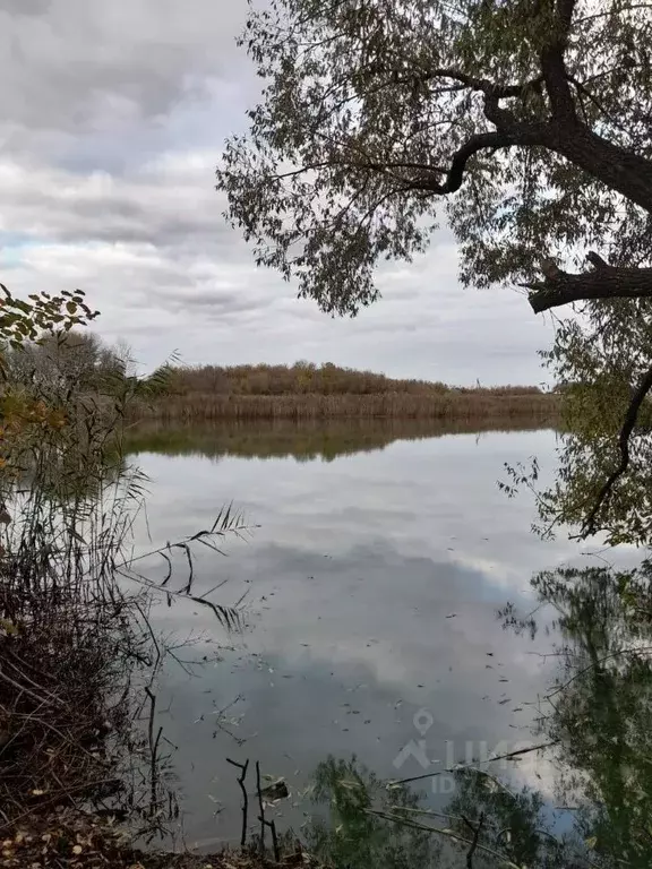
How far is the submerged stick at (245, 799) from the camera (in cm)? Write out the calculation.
Edge pixels: (228, 757), (243, 851)
True size ≈ 40.1 cm
Apparent size = √((243 - 228)² + (851 - 757)²) = 95 px
Focal length ≈ 680 px
Distance = focal length × true size / apparent size = 680 × 40.1 / 95 = 287.0 cm
